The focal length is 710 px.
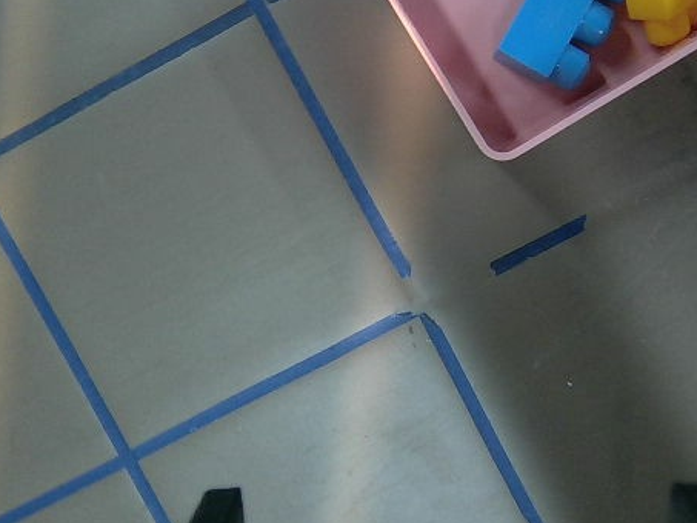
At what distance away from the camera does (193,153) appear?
1.684 feet

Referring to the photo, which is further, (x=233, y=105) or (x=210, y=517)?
(x=233, y=105)

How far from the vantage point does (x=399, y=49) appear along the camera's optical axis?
19.25 inches

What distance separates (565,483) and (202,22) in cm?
41.6

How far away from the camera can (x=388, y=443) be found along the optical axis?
51.9cm

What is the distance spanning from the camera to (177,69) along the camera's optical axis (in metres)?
0.508

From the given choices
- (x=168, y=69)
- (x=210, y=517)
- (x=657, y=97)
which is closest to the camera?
(x=210, y=517)

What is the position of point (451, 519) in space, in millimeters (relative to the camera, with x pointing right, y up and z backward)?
(75, -187, -519)

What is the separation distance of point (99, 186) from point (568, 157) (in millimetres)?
333

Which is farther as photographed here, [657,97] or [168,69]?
[168,69]

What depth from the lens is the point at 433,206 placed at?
0.497 m

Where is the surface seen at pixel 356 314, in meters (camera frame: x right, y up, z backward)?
(0.006, -0.038, -0.512)

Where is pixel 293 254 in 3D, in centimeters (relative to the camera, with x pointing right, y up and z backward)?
(-3.9, 0.5, -51.3)

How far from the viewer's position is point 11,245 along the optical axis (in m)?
0.536

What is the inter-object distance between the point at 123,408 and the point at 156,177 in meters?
0.170

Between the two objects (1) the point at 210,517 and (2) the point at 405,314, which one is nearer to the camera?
(1) the point at 210,517

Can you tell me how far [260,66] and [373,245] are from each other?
14.8 centimetres

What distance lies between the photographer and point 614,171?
1.575ft

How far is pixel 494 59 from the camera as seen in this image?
47.8cm

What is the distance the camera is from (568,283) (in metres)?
0.491

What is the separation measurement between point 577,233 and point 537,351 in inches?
3.49

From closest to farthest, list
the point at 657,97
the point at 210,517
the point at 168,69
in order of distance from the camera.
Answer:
the point at 210,517
the point at 657,97
the point at 168,69

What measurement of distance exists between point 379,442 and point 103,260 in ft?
0.780
